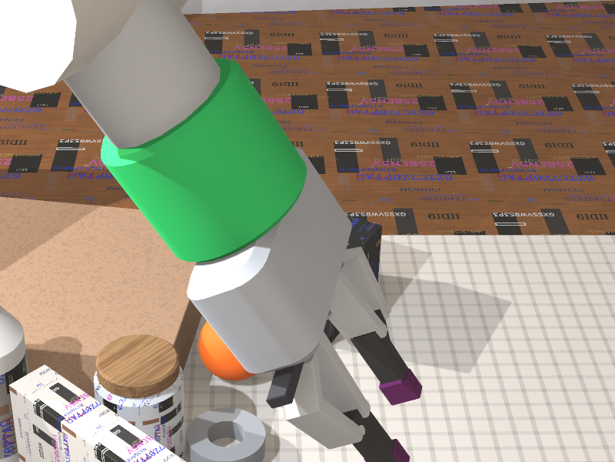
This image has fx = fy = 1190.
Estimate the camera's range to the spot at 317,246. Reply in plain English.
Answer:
I'd estimate 543 mm.
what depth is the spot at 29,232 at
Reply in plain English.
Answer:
About 1181 mm from the camera.
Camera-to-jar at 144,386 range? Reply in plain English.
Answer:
I'd estimate 926 mm.
